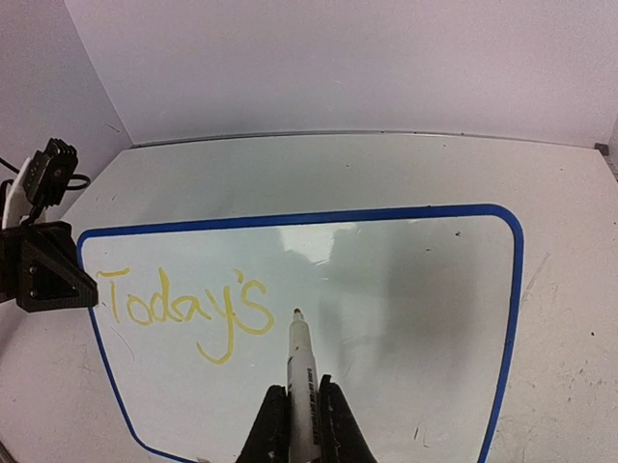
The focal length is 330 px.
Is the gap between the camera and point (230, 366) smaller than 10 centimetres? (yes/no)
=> no
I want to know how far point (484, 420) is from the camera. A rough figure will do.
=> 18 centimetres
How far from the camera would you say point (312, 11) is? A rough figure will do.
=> 47 centimetres
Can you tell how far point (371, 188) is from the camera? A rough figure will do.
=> 47 centimetres
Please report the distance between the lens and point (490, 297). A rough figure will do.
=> 16 centimetres
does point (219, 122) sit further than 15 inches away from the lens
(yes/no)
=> yes
